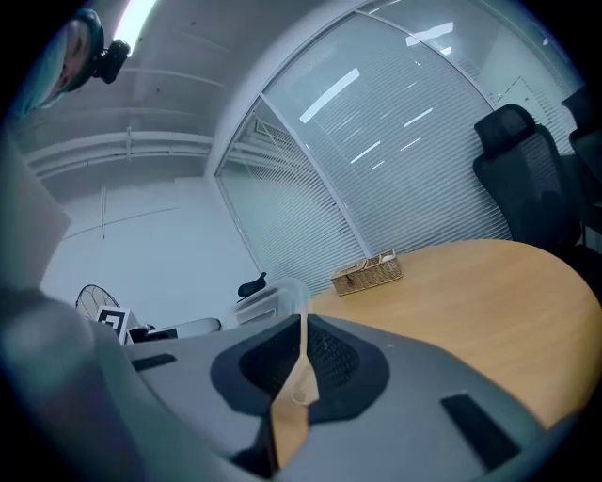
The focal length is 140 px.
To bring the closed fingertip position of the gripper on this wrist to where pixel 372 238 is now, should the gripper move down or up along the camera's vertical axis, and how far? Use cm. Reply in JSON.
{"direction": "up", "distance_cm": 8.2}

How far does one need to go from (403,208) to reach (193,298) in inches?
71.57

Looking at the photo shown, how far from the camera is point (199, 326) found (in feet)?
0.51

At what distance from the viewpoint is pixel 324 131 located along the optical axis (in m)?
0.78

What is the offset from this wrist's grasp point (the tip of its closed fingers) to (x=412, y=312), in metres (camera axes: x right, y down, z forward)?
(0.303, 0.131, 0.195)

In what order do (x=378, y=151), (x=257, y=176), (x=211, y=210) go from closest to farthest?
(x=378, y=151), (x=257, y=176), (x=211, y=210)

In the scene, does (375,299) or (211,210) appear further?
(211,210)

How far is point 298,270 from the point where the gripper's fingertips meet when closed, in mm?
1118

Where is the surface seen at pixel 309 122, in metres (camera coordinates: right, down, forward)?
(0.056, -0.826, 0.802)

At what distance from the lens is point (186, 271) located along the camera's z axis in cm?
118.9

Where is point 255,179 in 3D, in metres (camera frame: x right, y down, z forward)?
(-0.432, -0.598, 1.226)

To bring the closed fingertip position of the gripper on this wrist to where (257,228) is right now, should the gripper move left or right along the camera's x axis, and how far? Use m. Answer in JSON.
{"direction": "left", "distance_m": 0.438}

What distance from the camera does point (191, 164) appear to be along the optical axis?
1.67m

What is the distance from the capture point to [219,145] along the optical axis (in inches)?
54.30

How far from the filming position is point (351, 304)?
52.6 centimetres

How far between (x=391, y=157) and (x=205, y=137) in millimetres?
2036

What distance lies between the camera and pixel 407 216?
66.3 centimetres

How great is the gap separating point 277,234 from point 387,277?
931mm

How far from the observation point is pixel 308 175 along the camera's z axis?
92.7cm

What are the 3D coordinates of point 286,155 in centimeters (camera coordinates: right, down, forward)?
(-11.6, -66.5, 97.6)

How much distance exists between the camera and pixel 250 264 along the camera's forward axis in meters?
1.60

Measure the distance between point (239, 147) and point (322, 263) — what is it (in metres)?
1.42

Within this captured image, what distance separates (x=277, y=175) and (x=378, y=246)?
915 mm

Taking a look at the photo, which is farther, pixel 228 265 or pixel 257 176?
pixel 228 265

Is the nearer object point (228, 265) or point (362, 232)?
point (362, 232)

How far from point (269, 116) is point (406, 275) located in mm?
1467

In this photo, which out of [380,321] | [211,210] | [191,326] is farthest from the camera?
[211,210]
